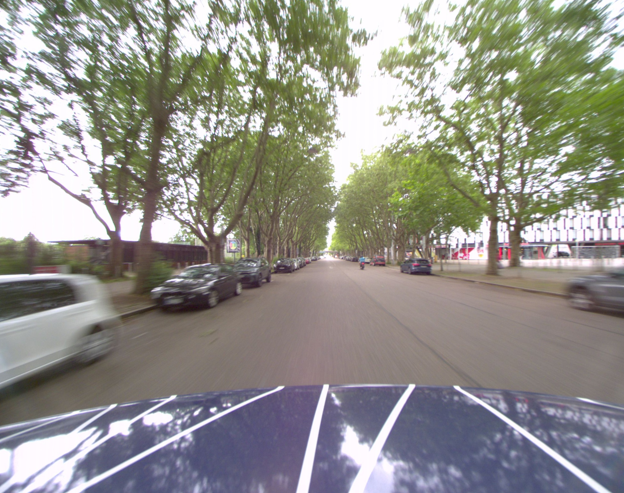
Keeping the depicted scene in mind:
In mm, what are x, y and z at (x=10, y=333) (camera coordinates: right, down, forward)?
(-3538, 1029, 3180)

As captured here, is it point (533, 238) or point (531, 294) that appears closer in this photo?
point (531, 294)

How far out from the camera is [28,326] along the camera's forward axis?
3.35 meters

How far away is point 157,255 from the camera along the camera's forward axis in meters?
10.4

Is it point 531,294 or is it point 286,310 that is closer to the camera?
point 286,310

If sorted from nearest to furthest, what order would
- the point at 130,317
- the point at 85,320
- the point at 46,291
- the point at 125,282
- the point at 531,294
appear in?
the point at 46,291 → the point at 85,320 → the point at 130,317 → the point at 531,294 → the point at 125,282

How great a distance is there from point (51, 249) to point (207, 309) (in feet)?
44.7

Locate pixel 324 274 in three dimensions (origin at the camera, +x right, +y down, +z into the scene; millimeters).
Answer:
(1277, 2645, 24288)

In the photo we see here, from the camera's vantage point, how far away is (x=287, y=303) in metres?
9.19

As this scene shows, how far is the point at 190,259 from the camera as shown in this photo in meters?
43.1

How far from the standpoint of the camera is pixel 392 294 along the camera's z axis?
10.7 m

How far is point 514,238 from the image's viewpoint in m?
23.1

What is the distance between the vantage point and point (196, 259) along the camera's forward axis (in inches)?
1765

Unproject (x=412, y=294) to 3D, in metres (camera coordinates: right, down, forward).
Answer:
(4.36, 2.06, 10.65)

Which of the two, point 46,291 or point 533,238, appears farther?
point 533,238

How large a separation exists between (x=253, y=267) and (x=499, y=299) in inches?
523

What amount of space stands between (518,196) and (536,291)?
20923 millimetres

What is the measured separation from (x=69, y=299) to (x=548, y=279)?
20593 mm

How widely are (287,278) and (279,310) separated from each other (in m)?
12.9

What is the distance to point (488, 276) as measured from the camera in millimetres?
16227

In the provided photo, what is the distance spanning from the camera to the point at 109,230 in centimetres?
1821

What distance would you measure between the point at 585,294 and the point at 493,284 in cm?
766

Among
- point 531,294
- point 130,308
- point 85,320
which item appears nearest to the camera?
point 85,320
